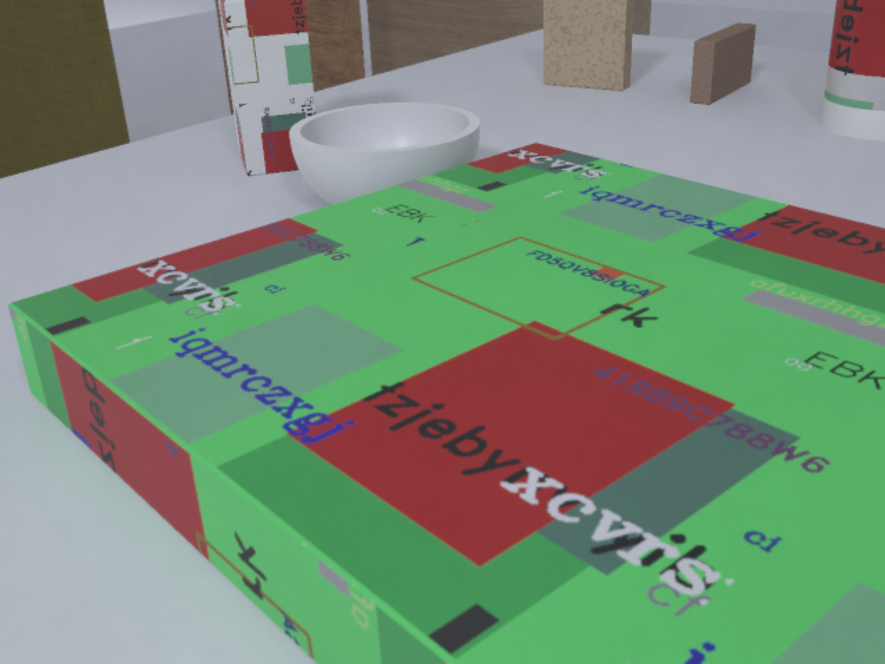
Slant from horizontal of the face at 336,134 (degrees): 78
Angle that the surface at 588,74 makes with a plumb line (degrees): 0
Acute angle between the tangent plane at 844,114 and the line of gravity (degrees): 0
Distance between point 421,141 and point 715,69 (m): 0.205
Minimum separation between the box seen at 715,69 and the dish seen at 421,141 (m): 0.186
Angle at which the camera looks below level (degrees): 26
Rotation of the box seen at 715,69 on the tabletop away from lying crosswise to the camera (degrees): 54
